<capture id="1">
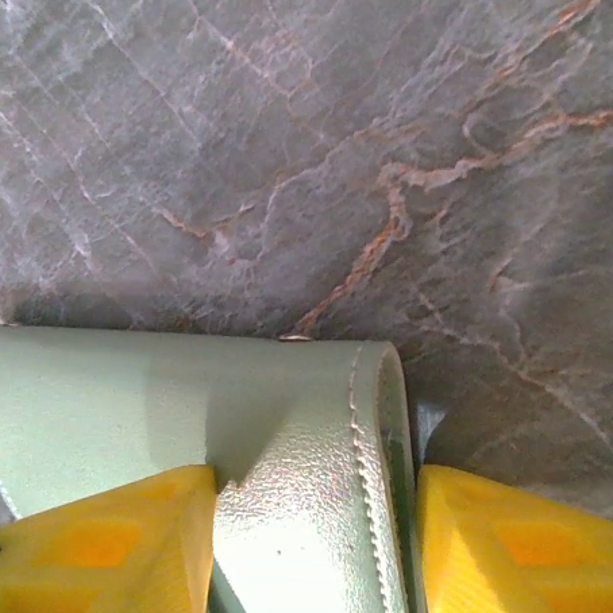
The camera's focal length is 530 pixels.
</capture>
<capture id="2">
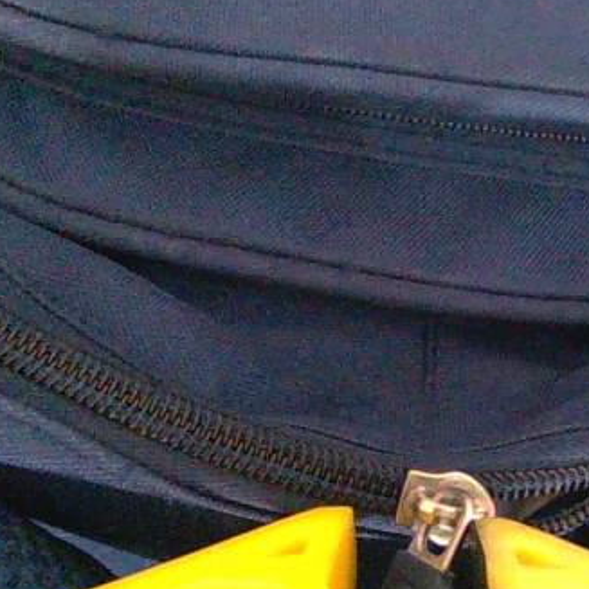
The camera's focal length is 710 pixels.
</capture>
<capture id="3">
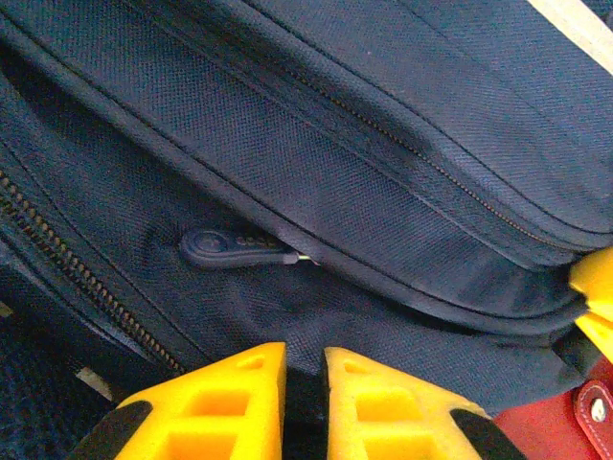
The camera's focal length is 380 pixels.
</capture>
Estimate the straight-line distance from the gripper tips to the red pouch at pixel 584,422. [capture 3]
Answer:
~146 millimetres.
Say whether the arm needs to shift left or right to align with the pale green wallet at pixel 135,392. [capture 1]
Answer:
Left.
